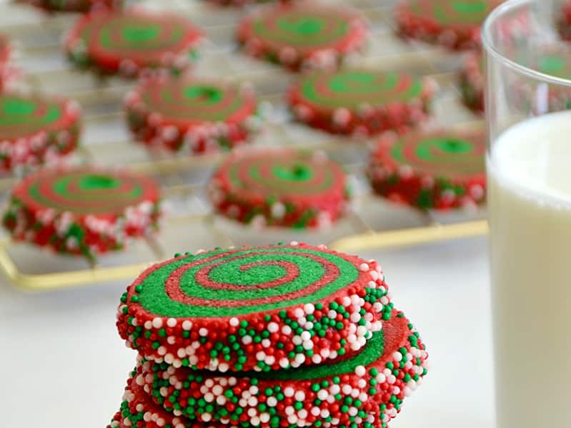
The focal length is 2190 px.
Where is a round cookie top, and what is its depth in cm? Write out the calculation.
Location: (255, 307)
Endpoints: (118, 315), (388, 300)
Span in pixels = sqrt((388 - 118)^2 + (315 - 300)^2) = 270 px
True span: about 5.9 cm
Distance from the camera = focal length * true span / span in pixels = 2190 * 5.9 / 270 = 47.9 cm
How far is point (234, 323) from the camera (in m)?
0.47
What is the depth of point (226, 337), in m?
0.47
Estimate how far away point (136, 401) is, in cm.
48.7
